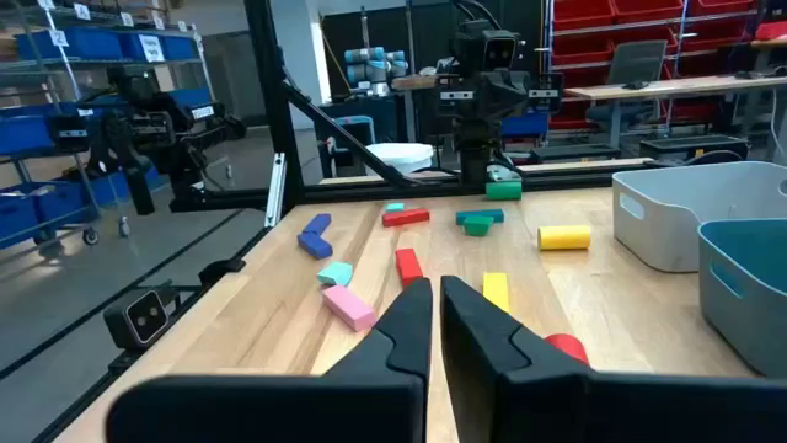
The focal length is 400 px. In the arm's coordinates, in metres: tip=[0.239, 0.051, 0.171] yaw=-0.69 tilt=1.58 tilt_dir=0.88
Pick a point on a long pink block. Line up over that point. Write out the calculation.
Long pink block: at (348, 307)
Where the gripper would land: below the picture
Offset right in the picture ≈ -0.082 m
Offset up in the picture ≈ 0.259 m
Picture right, in the arm's axes = (cos(yaw), sin(yaw)) = (cos(-0.69), sin(-0.69)) = (0.771, -0.637)
Picture up, in the arm's axes = (-sin(yaw), cos(yaw)) = (0.637, 0.771)
Move = offset right × picture right + offset up × picture up = -0.082 × (0.771, -0.637) + 0.259 × (0.637, 0.771) = (0.102, 0.252) m
Goal = tip + move = (0.239, 0.051) + (0.102, 0.252) = (0.341, 0.303) m
Length of the move = √(0.102² + 0.252²) = 0.272 m
Lined up to begin with (within 0.02 m)? 0.272 ≥ 0.02, so no
